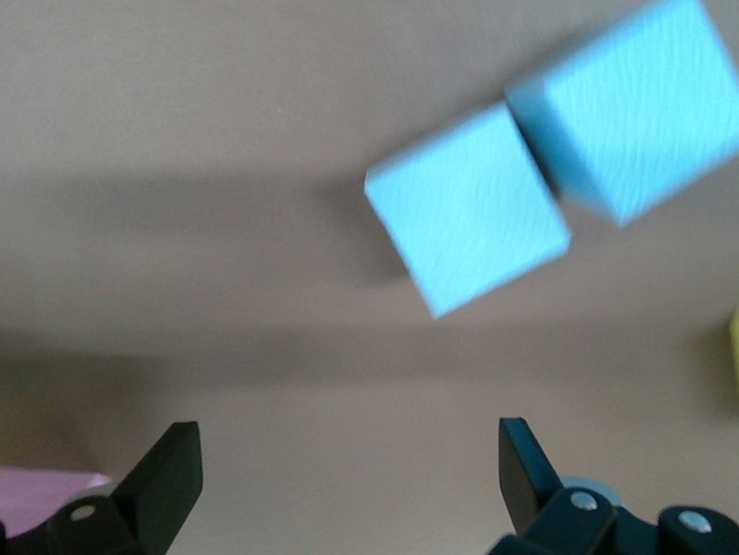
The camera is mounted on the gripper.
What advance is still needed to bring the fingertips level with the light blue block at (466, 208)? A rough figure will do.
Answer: 34 millimetres.
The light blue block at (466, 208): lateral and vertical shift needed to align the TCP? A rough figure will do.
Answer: Right by 42 millimetres; up by 69 millimetres.
